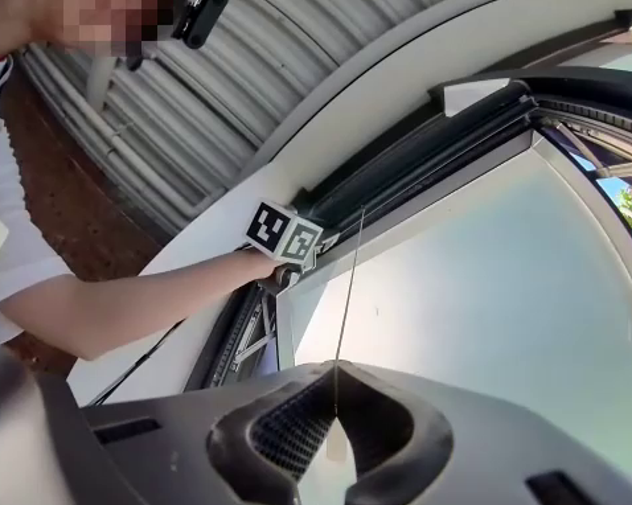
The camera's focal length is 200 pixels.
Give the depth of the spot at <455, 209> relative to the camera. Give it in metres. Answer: 0.355 metres
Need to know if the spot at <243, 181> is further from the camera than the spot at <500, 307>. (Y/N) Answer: Y
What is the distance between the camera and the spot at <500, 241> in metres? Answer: 0.271 metres
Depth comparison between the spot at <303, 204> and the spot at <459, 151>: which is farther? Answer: the spot at <303, 204>
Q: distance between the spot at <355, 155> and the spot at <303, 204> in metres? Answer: 0.406 metres
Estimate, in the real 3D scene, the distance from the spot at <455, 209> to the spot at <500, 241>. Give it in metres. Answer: 0.116 metres
